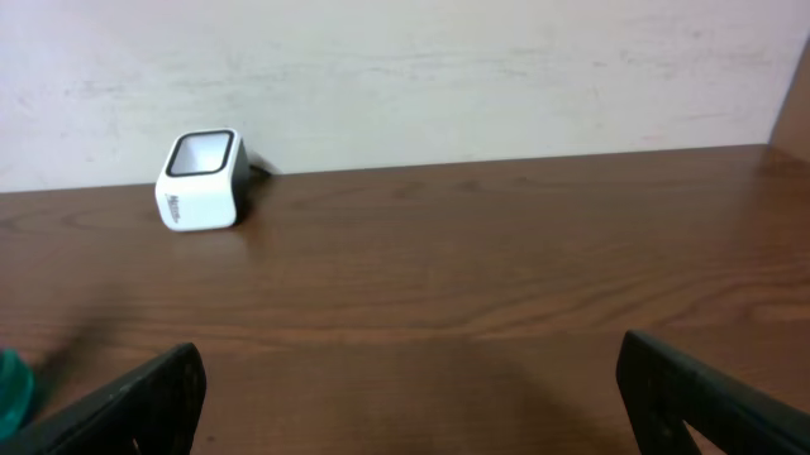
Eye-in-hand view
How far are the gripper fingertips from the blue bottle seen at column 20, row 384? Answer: Approximately 33.6 cm.
